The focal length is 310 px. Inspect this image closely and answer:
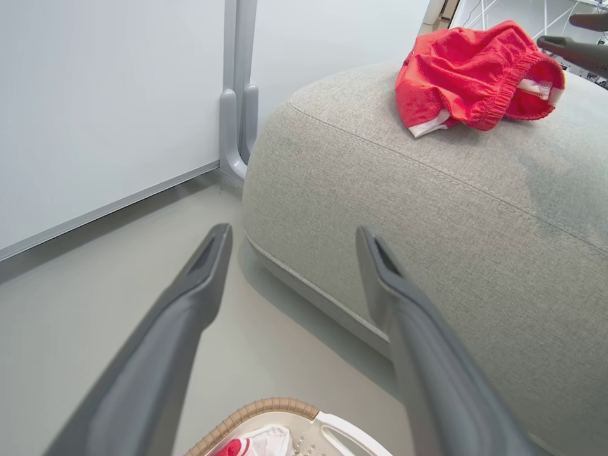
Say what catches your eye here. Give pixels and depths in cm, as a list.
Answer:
- grey post (237, 95): 64.8 cm
- white wall panel (37, 114): 36.8 cm
- seat (448, 208): 29.7 cm

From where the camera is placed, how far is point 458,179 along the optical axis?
0.980ft

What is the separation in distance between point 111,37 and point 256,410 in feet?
1.634

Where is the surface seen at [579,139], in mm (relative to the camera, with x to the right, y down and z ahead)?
(313, -100, 352)

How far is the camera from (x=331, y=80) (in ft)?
1.367

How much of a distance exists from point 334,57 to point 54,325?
2.936ft

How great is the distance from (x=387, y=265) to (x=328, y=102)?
0.323 meters

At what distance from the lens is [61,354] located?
0.400 m

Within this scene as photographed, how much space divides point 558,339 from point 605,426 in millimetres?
104

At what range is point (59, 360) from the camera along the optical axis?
0.394 metres

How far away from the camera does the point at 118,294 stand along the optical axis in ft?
1.593

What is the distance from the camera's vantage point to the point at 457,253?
11.72 inches

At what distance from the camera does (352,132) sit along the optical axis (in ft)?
1.110

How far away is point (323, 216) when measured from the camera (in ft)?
1.188

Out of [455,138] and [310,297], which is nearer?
[455,138]

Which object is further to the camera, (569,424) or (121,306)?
(121,306)

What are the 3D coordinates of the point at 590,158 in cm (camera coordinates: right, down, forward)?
(29.8, -7.2, 32.2)
